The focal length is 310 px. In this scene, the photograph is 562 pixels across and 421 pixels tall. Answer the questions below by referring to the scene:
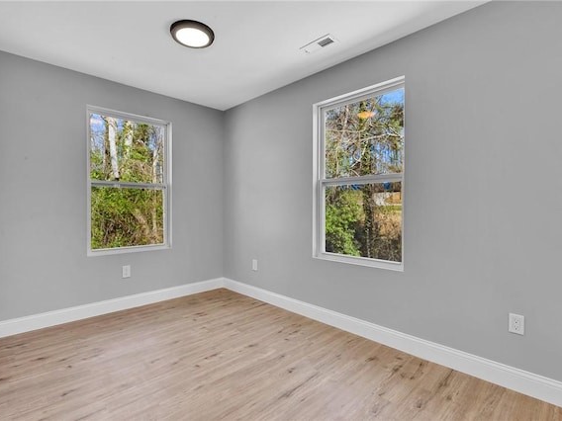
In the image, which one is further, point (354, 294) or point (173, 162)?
point (173, 162)

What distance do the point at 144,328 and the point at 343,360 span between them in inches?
72.5

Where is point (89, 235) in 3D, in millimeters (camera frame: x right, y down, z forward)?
(-2011, 265, 3171)

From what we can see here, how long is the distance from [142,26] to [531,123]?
2.77 metres

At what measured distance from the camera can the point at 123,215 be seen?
3475 mm

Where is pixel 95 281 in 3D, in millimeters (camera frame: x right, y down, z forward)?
(-1965, 748, 3200)

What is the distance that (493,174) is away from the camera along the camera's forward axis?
212 centimetres

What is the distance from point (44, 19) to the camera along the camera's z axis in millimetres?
2228

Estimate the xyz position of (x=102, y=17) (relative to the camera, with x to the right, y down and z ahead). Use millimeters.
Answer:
(-1305, -1411, 2210)

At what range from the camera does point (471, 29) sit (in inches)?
86.9

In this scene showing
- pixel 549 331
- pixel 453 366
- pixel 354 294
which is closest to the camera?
pixel 549 331

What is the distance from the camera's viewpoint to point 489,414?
178cm

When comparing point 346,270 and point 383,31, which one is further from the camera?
point 346,270

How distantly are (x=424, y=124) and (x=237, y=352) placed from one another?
2.32 metres

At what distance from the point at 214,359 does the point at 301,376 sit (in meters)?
0.68

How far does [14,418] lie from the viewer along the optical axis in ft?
5.35

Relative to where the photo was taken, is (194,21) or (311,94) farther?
(311,94)

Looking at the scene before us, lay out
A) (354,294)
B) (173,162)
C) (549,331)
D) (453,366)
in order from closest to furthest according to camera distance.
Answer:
1. (549,331)
2. (453,366)
3. (354,294)
4. (173,162)

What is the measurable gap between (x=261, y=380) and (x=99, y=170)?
2710 millimetres

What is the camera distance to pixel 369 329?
9.02 feet

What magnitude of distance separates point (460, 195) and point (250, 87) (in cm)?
247

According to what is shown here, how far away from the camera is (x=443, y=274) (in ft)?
7.67

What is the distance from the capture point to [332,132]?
10.5 ft
